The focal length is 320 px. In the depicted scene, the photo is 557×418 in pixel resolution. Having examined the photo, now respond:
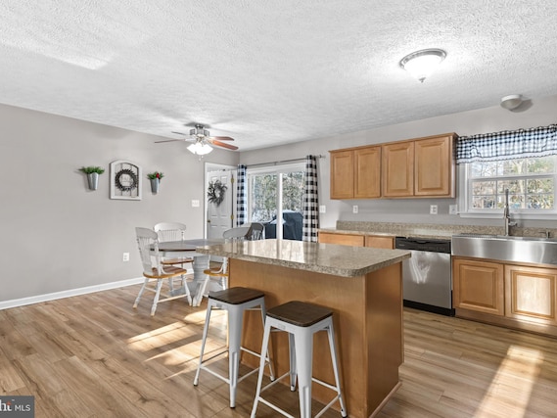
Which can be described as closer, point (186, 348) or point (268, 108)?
point (186, 348)

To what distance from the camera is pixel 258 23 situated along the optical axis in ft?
6.85

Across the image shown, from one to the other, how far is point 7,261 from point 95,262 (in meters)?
0.95

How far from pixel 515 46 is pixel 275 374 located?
9.52 ft

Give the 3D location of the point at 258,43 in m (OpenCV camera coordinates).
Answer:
(-0.14, -1.20, 2.33)

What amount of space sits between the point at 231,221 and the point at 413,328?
415cm

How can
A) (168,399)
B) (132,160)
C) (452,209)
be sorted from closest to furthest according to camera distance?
(168,399), (452,209), (132,160)

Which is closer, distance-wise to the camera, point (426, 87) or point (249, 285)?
point (249, 285)

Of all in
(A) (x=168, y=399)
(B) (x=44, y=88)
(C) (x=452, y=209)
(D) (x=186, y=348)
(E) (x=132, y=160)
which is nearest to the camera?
(A) (x=168, y=399)

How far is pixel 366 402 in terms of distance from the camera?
1756 millimetres

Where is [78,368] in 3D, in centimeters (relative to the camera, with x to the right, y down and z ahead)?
(-146, 116, 235)

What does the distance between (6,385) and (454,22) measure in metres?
3.76

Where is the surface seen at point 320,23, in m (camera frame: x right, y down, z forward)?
(0.27, -1.21, 2.08)

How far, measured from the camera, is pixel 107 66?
8.83 feet

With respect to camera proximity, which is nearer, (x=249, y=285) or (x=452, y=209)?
(x=249, y=285)

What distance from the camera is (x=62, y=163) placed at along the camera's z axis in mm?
4146

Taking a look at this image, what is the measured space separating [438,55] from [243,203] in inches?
175

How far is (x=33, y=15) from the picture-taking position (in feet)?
6.61

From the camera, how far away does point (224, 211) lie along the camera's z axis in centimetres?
657

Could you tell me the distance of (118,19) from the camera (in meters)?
2.04

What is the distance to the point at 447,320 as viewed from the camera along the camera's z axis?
3.36 meters

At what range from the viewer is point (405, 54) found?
2460mm

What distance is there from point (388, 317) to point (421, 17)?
1.88 m
